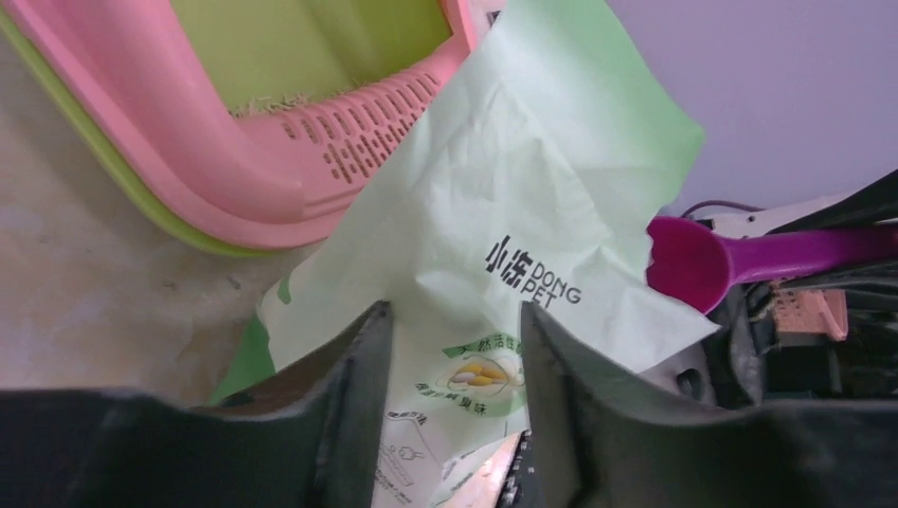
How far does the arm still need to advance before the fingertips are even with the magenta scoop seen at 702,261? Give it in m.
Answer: ~0.069 m.
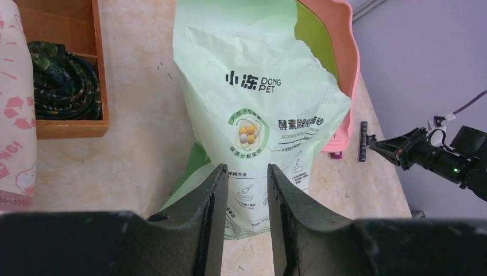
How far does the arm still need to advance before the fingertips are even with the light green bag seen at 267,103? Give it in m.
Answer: ~0.105 m.
